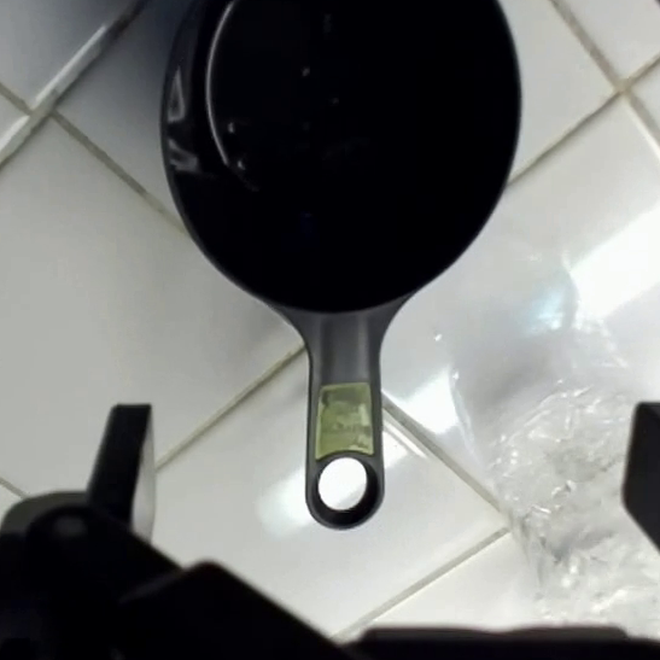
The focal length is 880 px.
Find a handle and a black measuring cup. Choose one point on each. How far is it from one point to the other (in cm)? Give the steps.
Handle: pixel (344, 424), depth ≈ 23.2 cm
Black measuring cup: pixel (344, 104), depth ≈ 23.1 cm
Gap in the image plane ≈ 8.4 cm
Depth gap = 23.2 - 23.1 = 0.1 cm
Straight-line distance = √(gap in the image plane² + depth gap²) = √(8.4² + 0.1²) = 8.4 cm
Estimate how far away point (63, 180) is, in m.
0.24
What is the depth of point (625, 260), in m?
0.27
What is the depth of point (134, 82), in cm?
23.0
